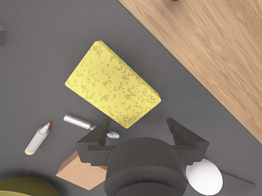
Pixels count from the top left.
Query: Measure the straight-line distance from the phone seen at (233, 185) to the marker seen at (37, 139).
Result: 41.3 cm.
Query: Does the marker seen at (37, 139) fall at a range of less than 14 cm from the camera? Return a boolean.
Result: False
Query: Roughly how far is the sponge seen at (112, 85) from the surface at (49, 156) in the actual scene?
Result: 21.8 cm.
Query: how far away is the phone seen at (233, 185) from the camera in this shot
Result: 27.4 cm.
